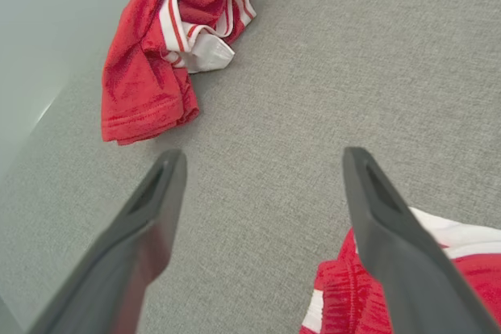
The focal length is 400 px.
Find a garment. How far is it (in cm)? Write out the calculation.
Pixel: (189, 13)
Endpoints: (126, 7), (228, 63)
Span in pixels = sqrt((228 - 126)^2 + (63 - 7)^2) = 116 px
Real span ≈ 8.9 cm
Distance from the camera = focal length * real span / span in pixels = 400 * 8.9 / 116 = 30.7 cm
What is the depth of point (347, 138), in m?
0.255
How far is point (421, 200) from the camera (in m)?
0.221
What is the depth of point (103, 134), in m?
0.287
